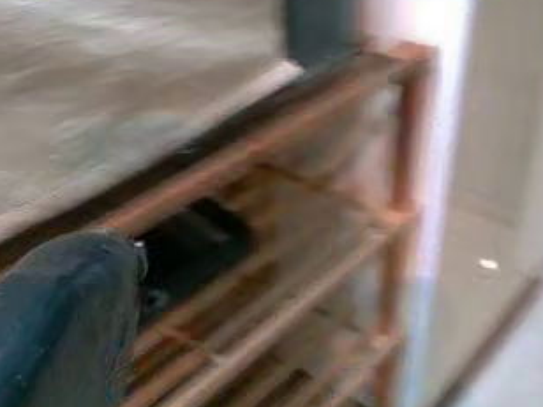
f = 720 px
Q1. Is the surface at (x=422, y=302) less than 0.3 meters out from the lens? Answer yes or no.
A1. No

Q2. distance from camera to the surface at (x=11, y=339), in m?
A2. ~0.068 meters

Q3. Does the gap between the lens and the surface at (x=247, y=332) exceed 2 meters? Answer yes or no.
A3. No

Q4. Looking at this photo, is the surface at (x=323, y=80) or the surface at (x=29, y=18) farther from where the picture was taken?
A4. The surface at (x=323, y=80)

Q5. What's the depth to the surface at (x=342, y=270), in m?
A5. ~0.719 meters

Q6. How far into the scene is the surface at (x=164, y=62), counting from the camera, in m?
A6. ~0.425 meters

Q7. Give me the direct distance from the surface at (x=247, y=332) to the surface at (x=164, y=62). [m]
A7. ~0.312 meters

